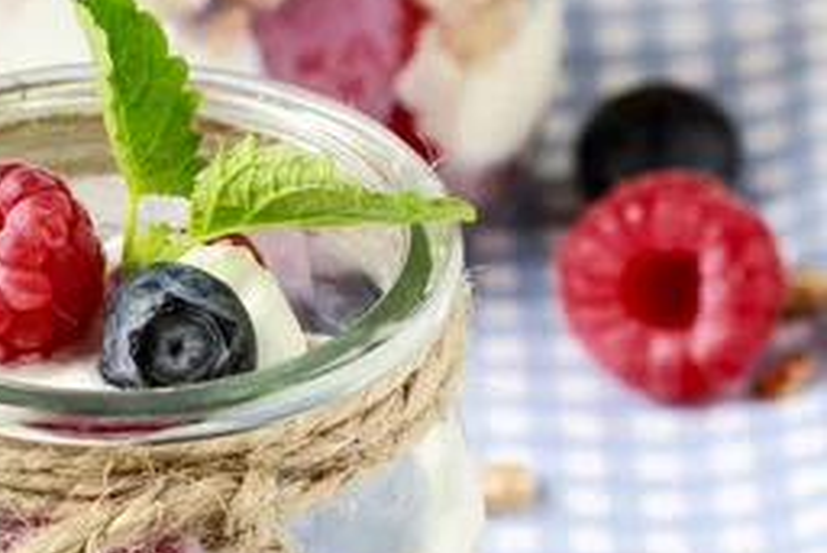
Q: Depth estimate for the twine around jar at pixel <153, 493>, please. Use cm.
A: Approx. 45.0 cm.
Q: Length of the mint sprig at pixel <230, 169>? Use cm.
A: Approx. 4.2 cm.
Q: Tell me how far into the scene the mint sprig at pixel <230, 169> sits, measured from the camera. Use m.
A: Approx. 0.467 m.
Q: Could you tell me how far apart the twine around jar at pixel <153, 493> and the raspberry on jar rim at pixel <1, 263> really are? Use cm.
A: Approx. 3.1 cm.
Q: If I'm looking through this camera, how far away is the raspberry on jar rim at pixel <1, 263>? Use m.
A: Approx. 0.468 m.
